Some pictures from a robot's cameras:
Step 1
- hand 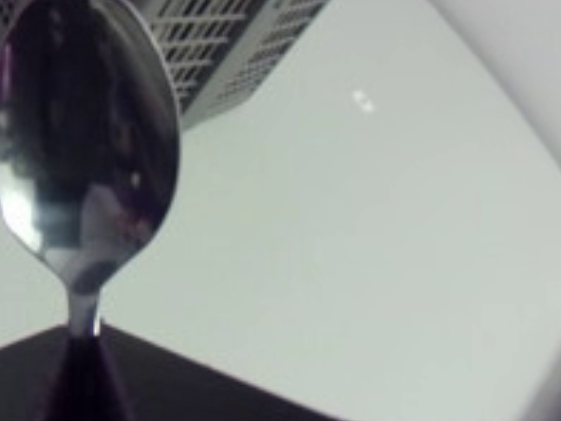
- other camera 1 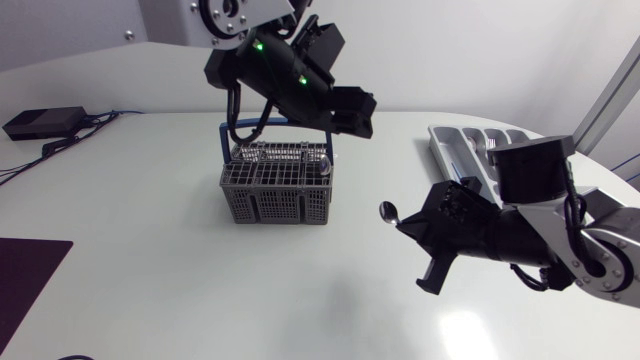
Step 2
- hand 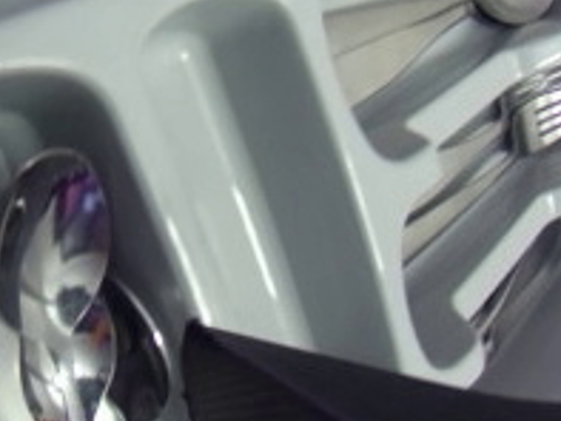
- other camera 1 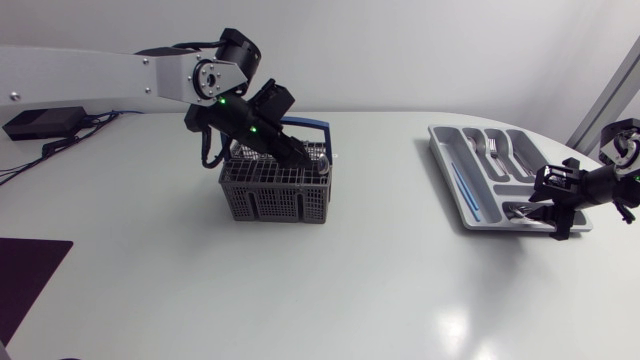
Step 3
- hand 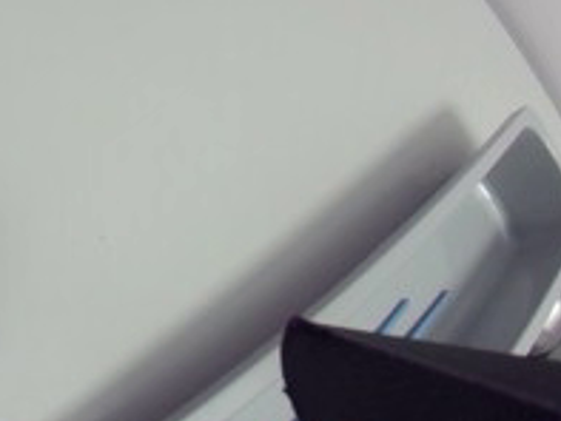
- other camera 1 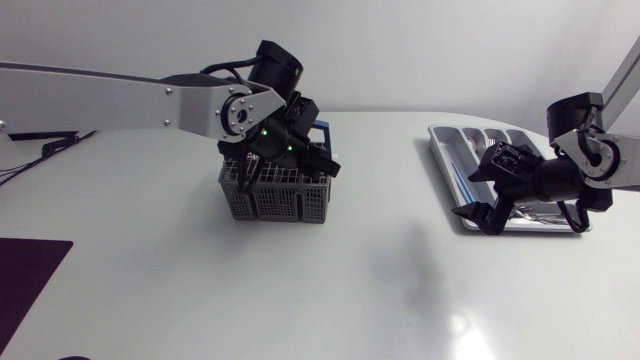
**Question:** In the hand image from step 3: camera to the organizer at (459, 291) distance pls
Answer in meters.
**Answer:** 0.374

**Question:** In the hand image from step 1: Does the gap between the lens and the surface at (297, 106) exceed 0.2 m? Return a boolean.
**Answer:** True

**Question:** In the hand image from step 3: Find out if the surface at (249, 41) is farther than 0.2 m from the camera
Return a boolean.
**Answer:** True

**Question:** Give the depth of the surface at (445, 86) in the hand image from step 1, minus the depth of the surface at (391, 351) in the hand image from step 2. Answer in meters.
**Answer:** 0.409

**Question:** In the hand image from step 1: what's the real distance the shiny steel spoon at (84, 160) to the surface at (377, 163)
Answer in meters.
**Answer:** 0.370

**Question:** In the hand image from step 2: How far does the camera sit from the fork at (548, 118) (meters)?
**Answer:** 0.306

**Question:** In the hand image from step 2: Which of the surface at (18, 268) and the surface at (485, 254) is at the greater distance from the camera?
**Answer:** surface at (485, 254)

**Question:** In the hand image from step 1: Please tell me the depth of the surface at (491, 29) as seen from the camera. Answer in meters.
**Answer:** 0.668

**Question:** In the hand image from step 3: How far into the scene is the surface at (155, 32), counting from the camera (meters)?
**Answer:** 0.299

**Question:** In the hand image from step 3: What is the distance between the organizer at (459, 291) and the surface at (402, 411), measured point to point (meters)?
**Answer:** 0.312

